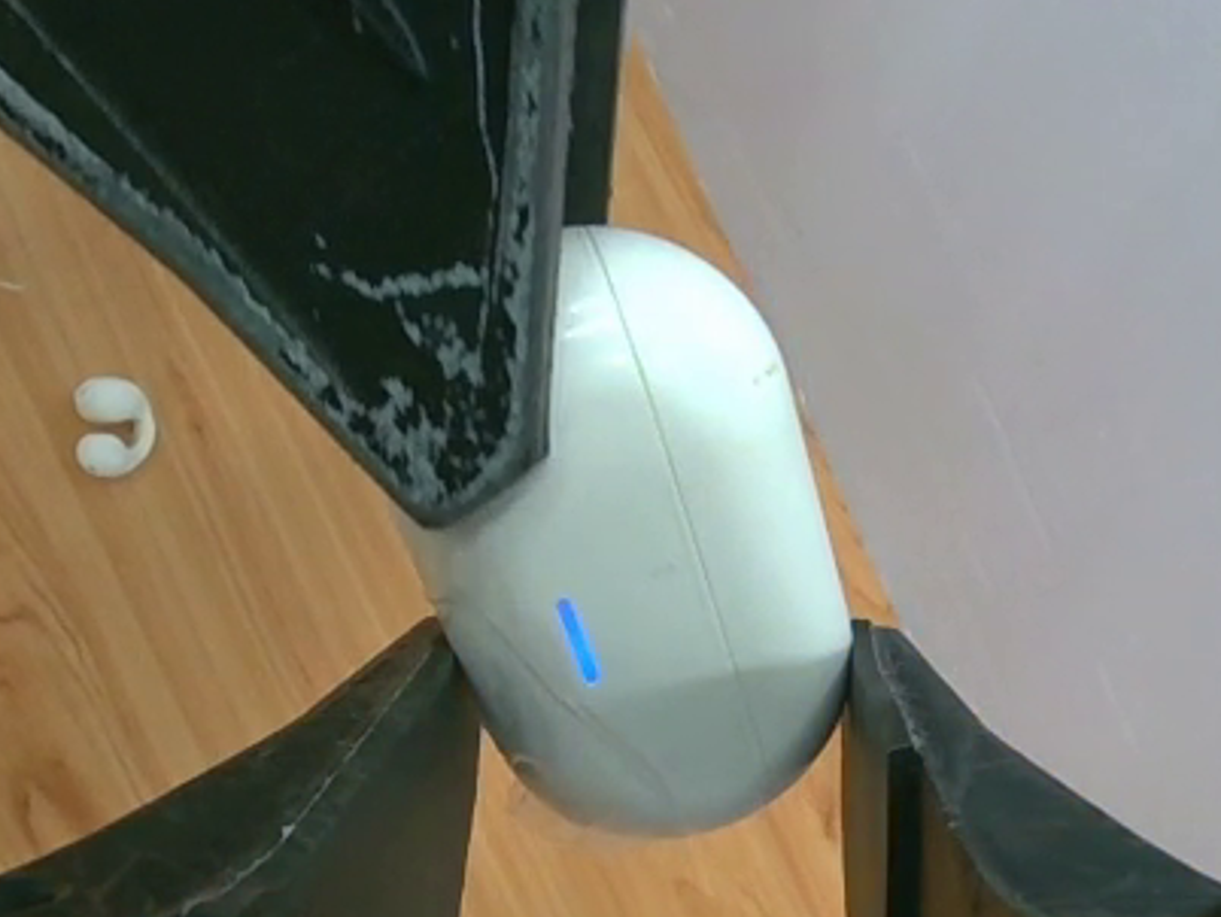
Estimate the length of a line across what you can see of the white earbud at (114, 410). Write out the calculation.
Real size ≈ 2.7 cm
Edge pixels: (113, 376), (118, 474)
Apparent size = √((118 - 113)² + (474 - 376)²) = 98 px
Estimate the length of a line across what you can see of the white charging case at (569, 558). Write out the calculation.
Real size ≈ 3.8 cm
Edge pixels: (439, 611), (808, 463)
Apparent size = √((808 - 439)² + (611 - 463)²) = 398 px
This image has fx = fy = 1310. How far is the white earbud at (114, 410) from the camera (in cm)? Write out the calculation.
Distance = focal length · real size / apparent size = 1310 · 2.7 / 98 = 36.1 cm
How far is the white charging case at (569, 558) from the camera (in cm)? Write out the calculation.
Distance = focal length · real size / apparent size = 1310 · 3.8 / 398 = 12.5 cm
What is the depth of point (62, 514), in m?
0.357
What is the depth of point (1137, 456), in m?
0.487
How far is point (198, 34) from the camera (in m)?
0.091
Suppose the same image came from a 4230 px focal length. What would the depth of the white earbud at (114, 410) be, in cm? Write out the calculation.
Distance = focal length · real size / apparent size = 4230 · 2.7 / 98 = 116.5 cm
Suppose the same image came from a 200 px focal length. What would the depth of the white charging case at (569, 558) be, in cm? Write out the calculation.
Distance = focal length · real size / apparent size = 200 · 3.8 / 398 = 1.9 cm
